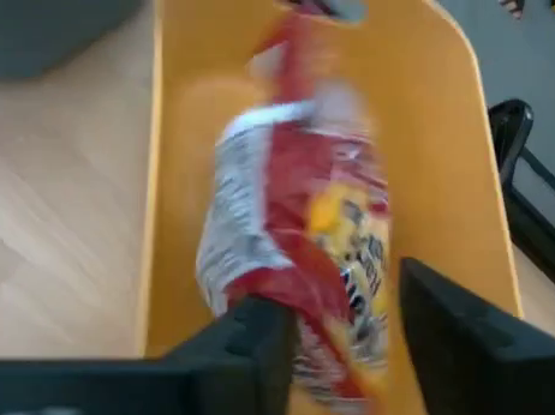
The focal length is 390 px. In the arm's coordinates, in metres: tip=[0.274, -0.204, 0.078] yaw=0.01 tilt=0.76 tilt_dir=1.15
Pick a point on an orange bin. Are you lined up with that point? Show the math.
Orange bin: pixel (455, 157)
Going straight down, the gripper lands at: (260, 310)
Gap right in the picture ~ 0.079 m
Gap up in the picture ~ 0.071 m
Picture right, in the arm's axes = (cos(yaw), sin(yaw)) = (cos(0.01), sin(0.01)) = (1.000, 0.010)
Picture up, in the arm's axes = (-sin(yaw), cos(yaw)) = (-0.010, 1.000)
Move = gap right * picture right + gap up * picture up = 0.079 * (1.000, 0.010) + 0.071 * (-0.010, 1.000) = (0.078, 0.072) m
New position = tip + move = (0.274, -0.204) + (0.078, 0.072) = (0.352, -0.132) m
Distance to move = sqrt(0.078**2 + 0.072**2) = 0.106 m
Lined up (within 0.02 m)? 0.106 >= 0.02, so no
